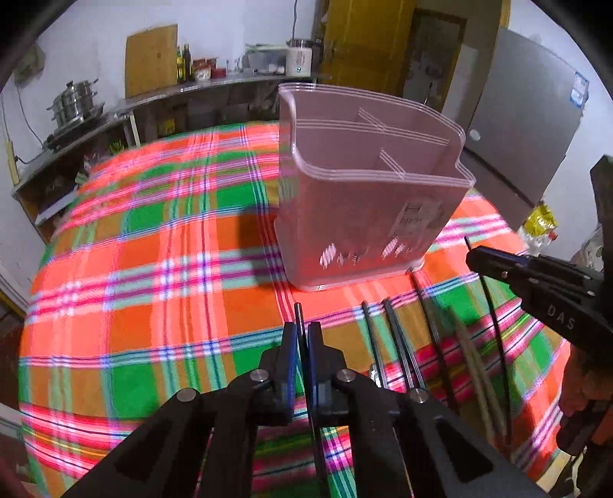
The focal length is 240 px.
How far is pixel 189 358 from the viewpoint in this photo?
0.149 metres

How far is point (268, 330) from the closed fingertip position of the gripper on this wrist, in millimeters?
51

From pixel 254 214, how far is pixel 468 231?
0.287 metres

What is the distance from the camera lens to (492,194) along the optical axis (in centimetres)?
82.4

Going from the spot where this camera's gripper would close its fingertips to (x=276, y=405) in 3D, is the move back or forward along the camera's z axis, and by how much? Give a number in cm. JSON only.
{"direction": "back", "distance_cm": 6.1}

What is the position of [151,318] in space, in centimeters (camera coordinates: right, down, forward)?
(-12.4, 4.1, 16.0)

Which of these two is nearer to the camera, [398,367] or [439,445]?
[439,445]

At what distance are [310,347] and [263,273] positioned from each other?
0.374 ft

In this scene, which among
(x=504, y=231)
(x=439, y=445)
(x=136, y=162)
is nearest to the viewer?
(x=439, y=445)

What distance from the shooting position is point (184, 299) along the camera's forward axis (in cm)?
17.5

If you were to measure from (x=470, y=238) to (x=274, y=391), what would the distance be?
317 mm

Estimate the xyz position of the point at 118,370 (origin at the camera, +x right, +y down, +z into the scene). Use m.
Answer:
(-0.147, 0.081, 0.130)

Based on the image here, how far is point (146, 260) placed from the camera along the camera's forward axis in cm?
19.1

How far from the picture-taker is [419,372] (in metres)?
0.160

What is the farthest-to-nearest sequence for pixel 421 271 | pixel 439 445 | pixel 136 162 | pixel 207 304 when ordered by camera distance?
1. pixel 136 162
2. pixel 421 271
3. pixel 207 304
4. pixel 439 445

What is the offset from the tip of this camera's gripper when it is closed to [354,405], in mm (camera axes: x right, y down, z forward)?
(17, 9, -65)

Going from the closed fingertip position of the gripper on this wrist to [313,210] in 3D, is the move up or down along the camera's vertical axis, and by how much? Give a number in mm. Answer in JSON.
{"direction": "up", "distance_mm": 69}

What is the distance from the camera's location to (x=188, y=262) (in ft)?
0.643

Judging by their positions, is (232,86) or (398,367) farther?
(232,86)

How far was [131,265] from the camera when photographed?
0.185 meters

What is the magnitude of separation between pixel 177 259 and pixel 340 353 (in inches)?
6.78

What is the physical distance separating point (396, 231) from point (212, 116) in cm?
151.2

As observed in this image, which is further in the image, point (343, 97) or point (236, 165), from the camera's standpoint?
point (236, 165)

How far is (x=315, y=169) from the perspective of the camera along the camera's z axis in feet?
0.384

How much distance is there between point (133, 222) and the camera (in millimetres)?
217

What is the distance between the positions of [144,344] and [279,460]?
132 millimetres

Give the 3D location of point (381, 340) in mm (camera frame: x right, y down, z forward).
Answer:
(62, 58, 177)
